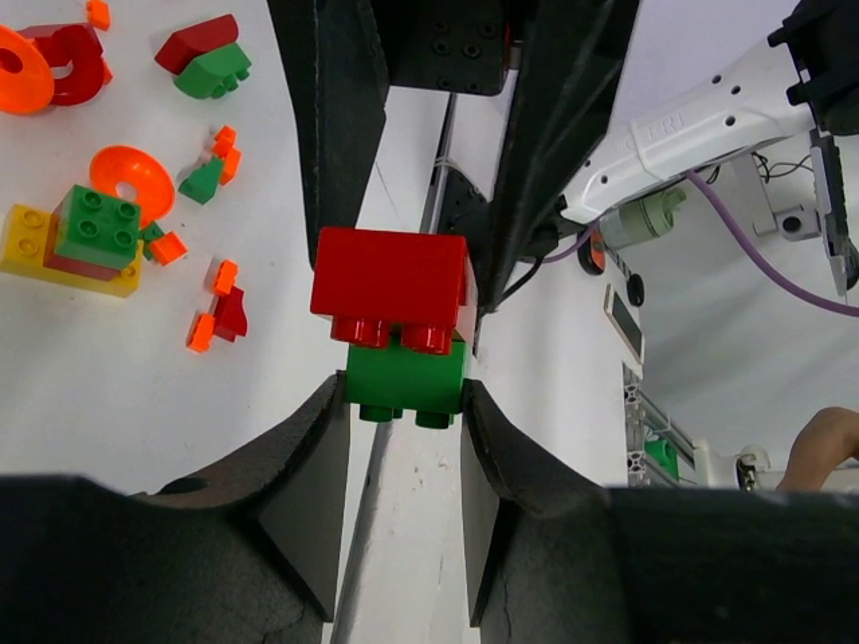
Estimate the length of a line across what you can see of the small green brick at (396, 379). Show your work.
Real span ≈ 2.9 cm
Endpoints: (346, 374), (461, 386)
Span in pixels = √((461 - 346)² + (386 - 374)²) = 116 px
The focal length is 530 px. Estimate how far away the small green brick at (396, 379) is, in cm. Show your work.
Depth = focal length × real span / span in pixels = 530 × 2.9 / 116 = 13.2 cm
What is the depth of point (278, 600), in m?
0.076
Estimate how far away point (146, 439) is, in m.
0.303
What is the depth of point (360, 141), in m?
0.156
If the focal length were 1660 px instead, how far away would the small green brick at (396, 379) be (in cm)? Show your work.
Depth = focal length × real span / span in pixels = 1660 × 2.9 / 116 = 41.5 cm
